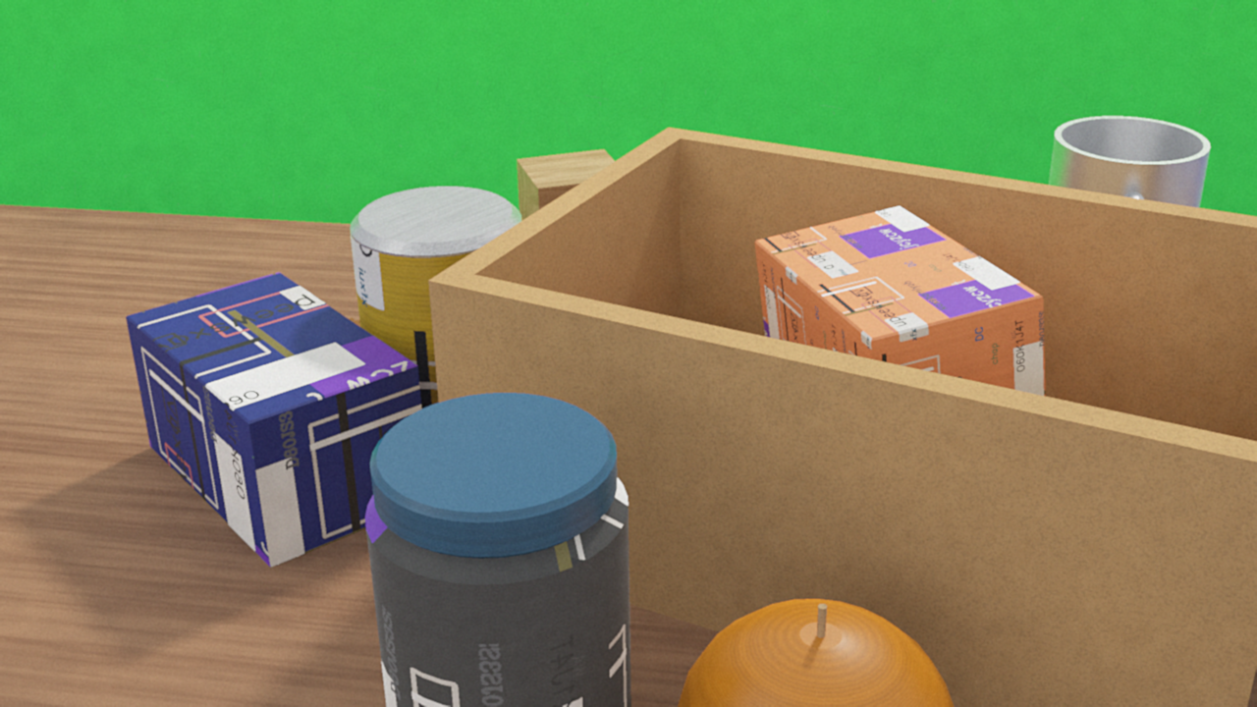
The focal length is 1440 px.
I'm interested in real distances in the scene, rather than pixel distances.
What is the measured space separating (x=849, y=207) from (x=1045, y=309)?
0.318 feet

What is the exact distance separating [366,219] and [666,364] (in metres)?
0.183

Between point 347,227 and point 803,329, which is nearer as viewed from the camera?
point 803,329

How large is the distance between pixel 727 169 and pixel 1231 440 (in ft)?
0.991

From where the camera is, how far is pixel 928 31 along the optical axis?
1023 millimetres

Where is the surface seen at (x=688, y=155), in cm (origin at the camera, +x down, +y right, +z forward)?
(-9.3, 2.8, 67.9)

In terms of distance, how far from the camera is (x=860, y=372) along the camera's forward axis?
1.526 feet

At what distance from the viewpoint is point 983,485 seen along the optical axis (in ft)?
1.506

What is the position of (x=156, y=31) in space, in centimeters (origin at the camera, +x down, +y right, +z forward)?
(-25.2, -36.9, 112.7)

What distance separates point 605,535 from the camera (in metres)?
0.407

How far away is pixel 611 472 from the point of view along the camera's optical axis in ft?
1.335

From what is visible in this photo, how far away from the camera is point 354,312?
0.792 meters

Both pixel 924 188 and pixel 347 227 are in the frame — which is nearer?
pixel 924 188

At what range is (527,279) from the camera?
0.576m

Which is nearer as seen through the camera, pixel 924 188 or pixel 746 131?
pixel 924 188

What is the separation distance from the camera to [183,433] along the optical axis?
61.8 centimetres

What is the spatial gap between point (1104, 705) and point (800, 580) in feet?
0.354
